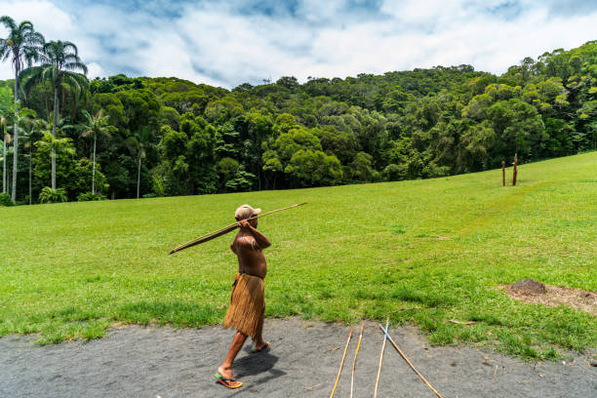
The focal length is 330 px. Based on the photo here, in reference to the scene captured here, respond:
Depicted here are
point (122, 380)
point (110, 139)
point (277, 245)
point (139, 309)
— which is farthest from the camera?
point (110, 139)

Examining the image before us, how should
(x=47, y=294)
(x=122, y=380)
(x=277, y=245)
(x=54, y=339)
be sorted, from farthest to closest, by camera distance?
1. (x=277, y=245)
2. (x=47, y=294)
3. (x=54, y=339)
4. (x=122, y=380)

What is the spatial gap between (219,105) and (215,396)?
179 feet

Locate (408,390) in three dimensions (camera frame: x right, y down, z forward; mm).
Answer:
(1226, 2142, 3723)

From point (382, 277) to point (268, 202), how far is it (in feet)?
60.2

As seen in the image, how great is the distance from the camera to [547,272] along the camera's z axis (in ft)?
24.0

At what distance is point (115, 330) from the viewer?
577 cm

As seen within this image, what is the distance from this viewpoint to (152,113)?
47.6 metres

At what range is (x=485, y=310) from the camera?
5598 millimetres

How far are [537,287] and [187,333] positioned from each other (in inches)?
248

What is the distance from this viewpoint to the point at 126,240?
14391mm

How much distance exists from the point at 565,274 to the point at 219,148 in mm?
45608

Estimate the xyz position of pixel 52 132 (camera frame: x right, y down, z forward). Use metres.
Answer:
(-28.63, -7.77, 38.72)

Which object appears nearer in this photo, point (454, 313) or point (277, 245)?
point (454, 313)

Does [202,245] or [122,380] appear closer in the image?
[122,380]

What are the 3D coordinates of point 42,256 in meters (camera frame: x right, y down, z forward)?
(-9.24, 2.06, 12.02)

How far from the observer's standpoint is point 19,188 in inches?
1617

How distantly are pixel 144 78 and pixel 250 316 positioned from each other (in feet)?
255

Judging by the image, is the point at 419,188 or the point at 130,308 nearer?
the point at 130,308

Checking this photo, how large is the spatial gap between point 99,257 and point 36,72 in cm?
3675

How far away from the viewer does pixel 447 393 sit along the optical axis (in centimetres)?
366

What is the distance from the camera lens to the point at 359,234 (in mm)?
13586

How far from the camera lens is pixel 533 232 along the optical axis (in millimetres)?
11070
